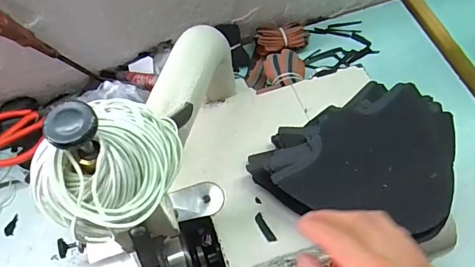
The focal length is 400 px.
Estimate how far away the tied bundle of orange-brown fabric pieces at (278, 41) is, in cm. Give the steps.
Endpoints: (256, 42), (309, 34)
Actual size ≈ 8.6 cm
Size in pixels = sqrt((309 - 256)^2 + (42 - 34)^2) = 54 px
Depth = focal length * actual size / size in pixels = 400 * 8.6 / 54 = 63.7 cm
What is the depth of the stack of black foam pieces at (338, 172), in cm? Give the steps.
Endpoints: (247, 158), (454, 158)
Actual size ≈ 20.8 cm
Size in pixels = 454 - 247 = 207 px
Depth = focal length * actual size / size in pixels = 400 * 20.8 / 207 = 40.2 cm
